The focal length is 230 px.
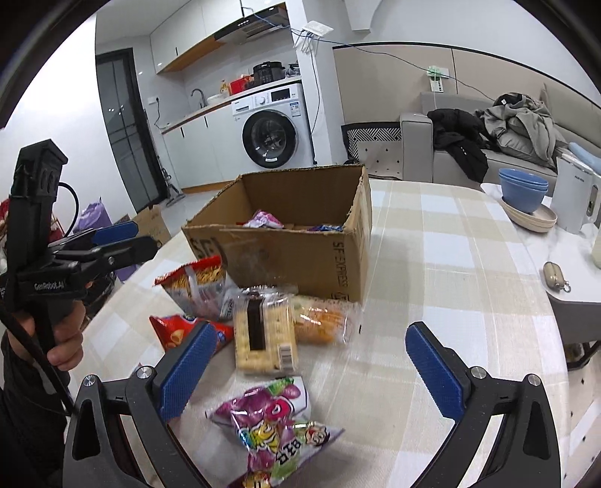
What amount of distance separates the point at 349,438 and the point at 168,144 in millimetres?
3104

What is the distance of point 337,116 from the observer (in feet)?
6.297

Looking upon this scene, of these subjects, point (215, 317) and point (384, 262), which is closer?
point (215, 317)

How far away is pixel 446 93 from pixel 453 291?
2.174 meters

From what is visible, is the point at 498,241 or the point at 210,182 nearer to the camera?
the point at 498,241

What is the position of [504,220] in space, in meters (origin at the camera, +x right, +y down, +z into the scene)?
(0.413, -0.084, 0.355)

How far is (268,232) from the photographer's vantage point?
0.714 feet

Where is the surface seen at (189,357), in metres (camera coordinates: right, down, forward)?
(-0.048, 0.039, 0.077)

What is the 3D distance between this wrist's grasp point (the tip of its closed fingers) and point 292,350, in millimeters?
90

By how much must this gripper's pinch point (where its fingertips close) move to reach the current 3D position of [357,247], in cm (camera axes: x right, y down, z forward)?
(4.1, -4.8, 7.3)

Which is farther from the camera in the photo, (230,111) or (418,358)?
(230,111)

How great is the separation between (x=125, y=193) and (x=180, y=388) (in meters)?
2.179

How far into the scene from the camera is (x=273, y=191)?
1.263ft

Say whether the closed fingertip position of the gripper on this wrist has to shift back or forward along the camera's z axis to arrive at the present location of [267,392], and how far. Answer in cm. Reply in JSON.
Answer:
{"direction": "forward", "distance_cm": 4.3}

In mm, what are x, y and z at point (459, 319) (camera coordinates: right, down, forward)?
(174, 69, 221)

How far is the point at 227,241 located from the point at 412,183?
50.3cm

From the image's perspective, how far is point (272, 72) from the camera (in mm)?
1685

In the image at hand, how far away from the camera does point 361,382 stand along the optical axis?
7.60 inches

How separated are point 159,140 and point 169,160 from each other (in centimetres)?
30.9

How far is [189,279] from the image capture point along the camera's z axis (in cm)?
22.2

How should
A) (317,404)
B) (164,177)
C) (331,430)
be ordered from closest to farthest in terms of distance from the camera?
(331,430) → (317,404) → (164,177)

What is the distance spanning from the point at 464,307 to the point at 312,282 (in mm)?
189

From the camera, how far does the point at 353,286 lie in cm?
23.2

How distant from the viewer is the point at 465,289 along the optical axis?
25.3 centimetres

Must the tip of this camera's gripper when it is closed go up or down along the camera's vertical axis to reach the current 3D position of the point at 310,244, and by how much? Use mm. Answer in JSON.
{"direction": "up", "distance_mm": 51}

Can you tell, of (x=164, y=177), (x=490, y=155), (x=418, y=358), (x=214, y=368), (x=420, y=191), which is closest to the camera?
(x=418, y=358)

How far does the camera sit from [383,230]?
15.17 inches
